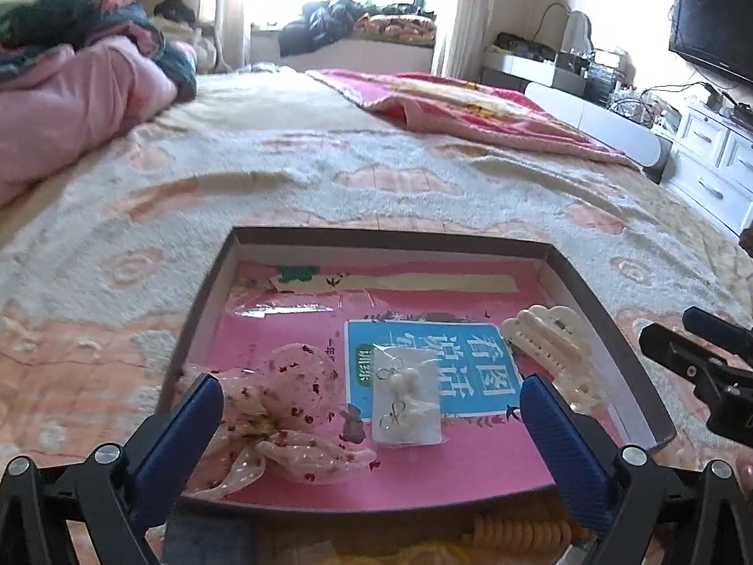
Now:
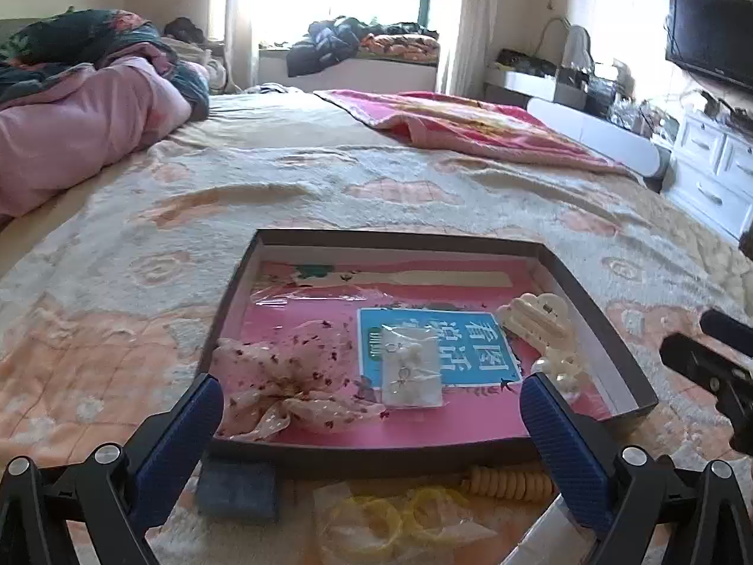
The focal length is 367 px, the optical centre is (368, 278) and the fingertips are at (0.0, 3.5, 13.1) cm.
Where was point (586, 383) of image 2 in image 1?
[600, 411]
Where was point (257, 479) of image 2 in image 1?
[229, 538]
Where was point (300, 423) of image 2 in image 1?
[277, 469]
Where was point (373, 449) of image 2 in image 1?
[360, 511]
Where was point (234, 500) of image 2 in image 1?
[205, 560]
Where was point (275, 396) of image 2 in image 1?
[248, 436]
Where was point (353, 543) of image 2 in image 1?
out of view
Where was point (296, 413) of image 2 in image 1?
[272, 458]
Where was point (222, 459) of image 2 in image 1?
[190, 512]
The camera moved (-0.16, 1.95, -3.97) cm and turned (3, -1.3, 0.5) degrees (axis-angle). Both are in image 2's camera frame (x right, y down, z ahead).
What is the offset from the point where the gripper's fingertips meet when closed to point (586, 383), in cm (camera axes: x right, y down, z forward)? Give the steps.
Same point in image 1: (600, 411)
Lens distortion: too large to triangulate
Depth: about 22.4 cm
Right of the camera: about 15.8 cm
Down from the camera: about 7.6 cm
From the fingertips = (right, down, depth) - fingertips = (15.8, 7.6, 22.4) - (0.0, 3.5, 13.1) = (15.8, 4.1, 9.3) cm
Between the fingers? no
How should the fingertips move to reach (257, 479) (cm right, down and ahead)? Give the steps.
Same point in image 1: (229, 538)
Lens distortion: too large to triangulate
Depth: about 15.4 cm
Right of the camera: about -5.5 cm
Down from the camera: about 9.8 cm
From the fingertips = (right, down, depth) - fingertips = (-5.5, 9.8, 15.4) - (0.0, 3.5, 13.1) = (-5.5, 6.3, 2.3) cm
Between the fingers? no
